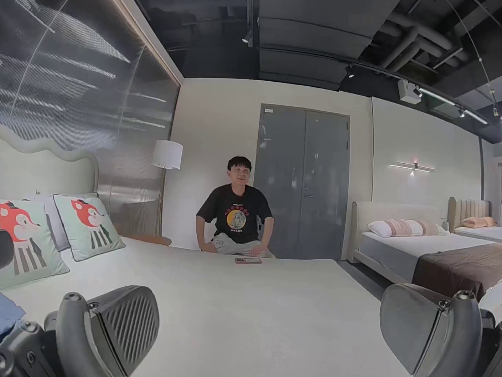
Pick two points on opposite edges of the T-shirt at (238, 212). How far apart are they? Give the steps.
Actual size ≈ 46.7 cm
Endpoints: (209, 195), (256, 224)
Apparent size = √((256 − 209)² + (224 − 195)²) = 55 px
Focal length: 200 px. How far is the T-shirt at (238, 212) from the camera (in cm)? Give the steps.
Depth = focal length × actual size / apparent size = 200 × 46.7 / 55 = 169.8 cm
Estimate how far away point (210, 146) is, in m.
2.87
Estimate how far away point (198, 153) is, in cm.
284.3
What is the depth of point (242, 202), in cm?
166.7
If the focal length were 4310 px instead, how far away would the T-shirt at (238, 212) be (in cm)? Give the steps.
Depth = focal length × actual size / apparent size = 4310 × 46.7 / 55 = 3659.6 cm
